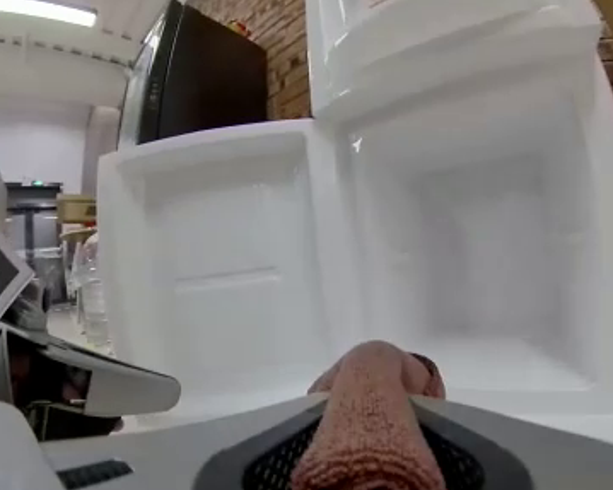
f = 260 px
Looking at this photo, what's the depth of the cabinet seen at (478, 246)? Estimated at 329mm.
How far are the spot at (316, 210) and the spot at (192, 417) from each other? Close to 317mm.
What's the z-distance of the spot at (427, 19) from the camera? I'd say 171mm.
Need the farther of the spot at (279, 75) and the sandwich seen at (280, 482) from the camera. No sandwich in view, so I can't say.
